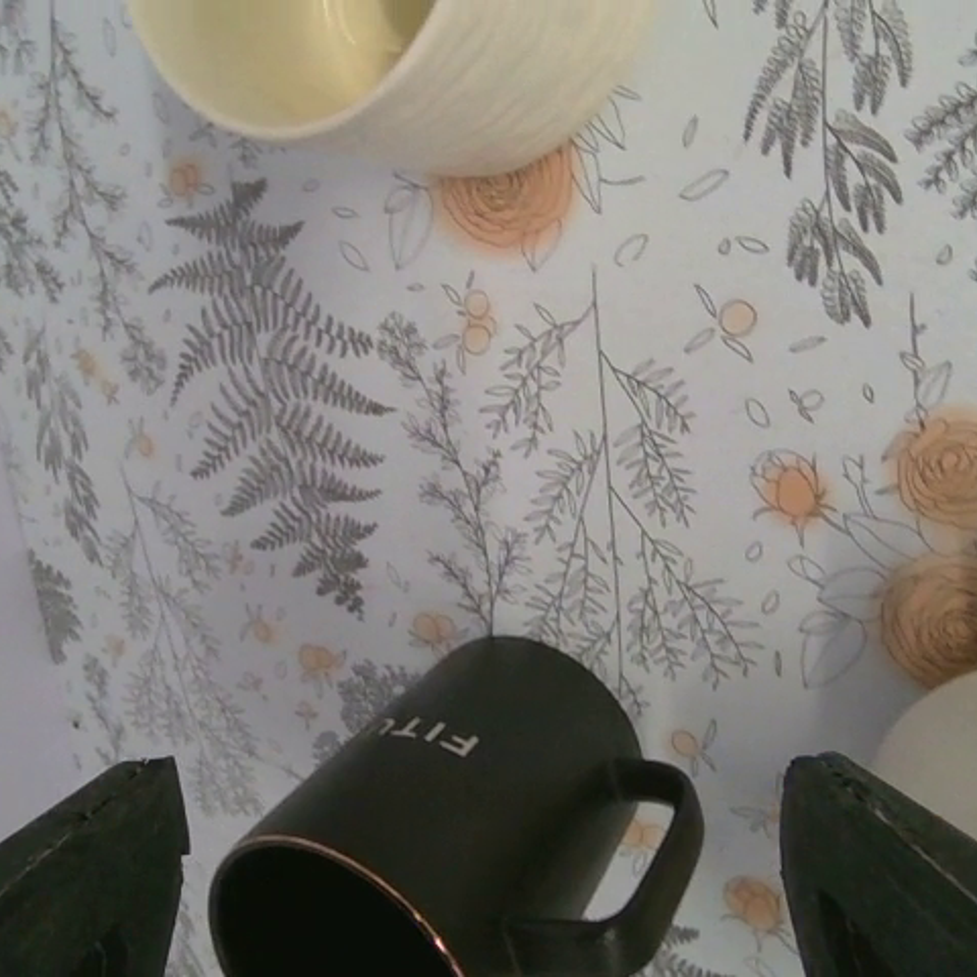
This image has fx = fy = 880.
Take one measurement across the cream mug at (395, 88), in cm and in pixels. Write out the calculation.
True span ~ 10.7 cm
Edges: (171, 88), (615, 88)
Span in the image = 615 - 171 = 444 px
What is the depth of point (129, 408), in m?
0.351
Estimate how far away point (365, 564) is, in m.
0.315
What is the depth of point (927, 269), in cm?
20.5
